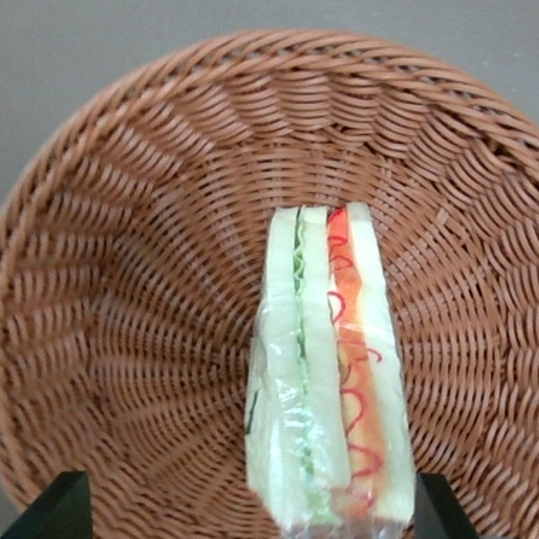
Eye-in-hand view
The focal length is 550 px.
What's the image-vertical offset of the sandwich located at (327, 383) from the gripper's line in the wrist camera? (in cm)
Up 1.7 cm
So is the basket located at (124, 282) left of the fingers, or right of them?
Left
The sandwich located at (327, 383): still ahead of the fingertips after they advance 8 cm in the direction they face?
No
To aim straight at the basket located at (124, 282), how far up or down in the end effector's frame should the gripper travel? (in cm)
Up 4.3 cm
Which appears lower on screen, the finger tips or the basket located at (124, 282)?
The finger tips
